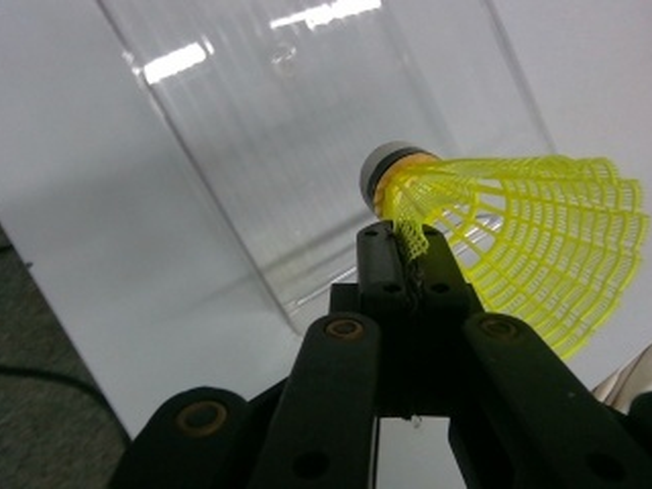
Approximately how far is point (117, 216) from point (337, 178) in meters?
0.120

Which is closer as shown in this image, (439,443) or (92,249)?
(92,249)

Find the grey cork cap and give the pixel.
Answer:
[384,166]

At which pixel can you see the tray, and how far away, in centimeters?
[259, 131], 24.9 centimeters

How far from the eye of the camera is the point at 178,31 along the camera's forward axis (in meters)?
0.237

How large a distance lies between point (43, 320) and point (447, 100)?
2.713ft

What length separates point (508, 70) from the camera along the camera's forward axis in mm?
292

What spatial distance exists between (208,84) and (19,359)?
0.800 metres

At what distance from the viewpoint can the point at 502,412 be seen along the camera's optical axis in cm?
5.9

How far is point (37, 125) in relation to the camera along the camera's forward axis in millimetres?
221

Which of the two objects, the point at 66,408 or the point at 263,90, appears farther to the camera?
the point at 66,408

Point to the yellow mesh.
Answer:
(412, 241)

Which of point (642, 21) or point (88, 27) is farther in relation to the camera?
point (642, 21)

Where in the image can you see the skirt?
[534, 235]

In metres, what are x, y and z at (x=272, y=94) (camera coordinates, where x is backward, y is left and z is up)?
(-0.251, 0.030, 0.085)

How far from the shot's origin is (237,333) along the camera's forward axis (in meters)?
0.251

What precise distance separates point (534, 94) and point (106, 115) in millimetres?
268

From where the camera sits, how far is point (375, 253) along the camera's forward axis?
0.104m

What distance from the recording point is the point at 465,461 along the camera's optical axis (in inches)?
2.87

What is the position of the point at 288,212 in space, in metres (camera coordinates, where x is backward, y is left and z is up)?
(-0.256, 0.021, 0.018)

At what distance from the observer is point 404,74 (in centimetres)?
27.2
